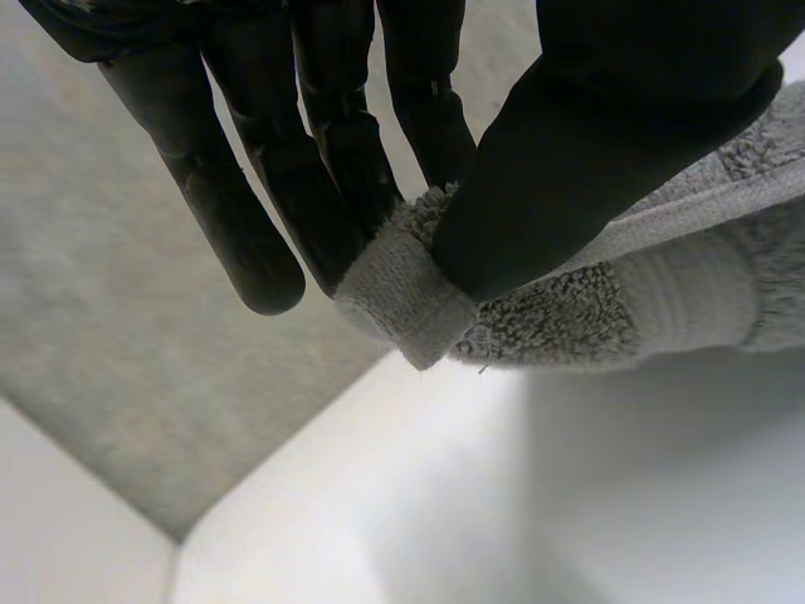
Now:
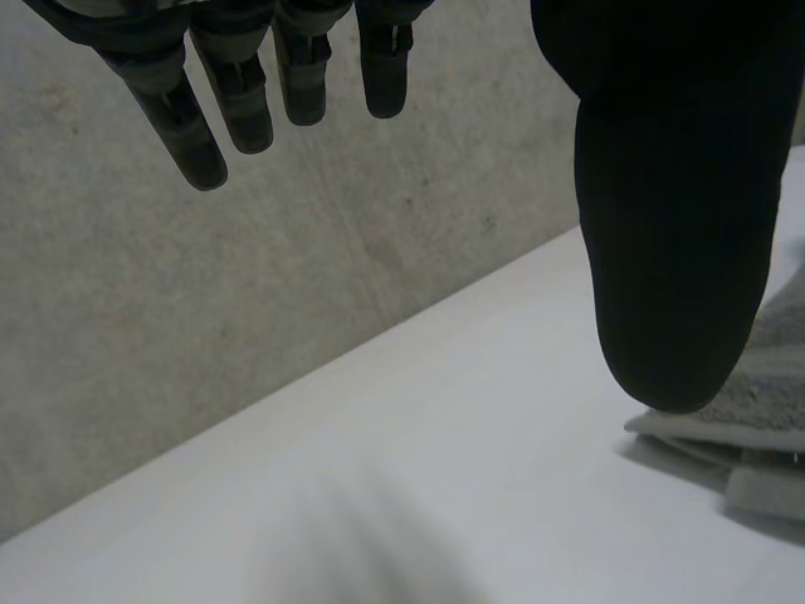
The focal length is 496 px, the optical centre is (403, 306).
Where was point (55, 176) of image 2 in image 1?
[162, 165]
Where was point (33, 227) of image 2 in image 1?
[156, 220]
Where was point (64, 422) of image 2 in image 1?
[230, 397]
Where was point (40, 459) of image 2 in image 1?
[219, 434]
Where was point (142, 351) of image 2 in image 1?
[281, 319]
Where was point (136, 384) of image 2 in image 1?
[283, 351]
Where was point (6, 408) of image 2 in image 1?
[179, 394]
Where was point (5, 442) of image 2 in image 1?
[187, 424]
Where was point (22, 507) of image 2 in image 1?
[215, 478]
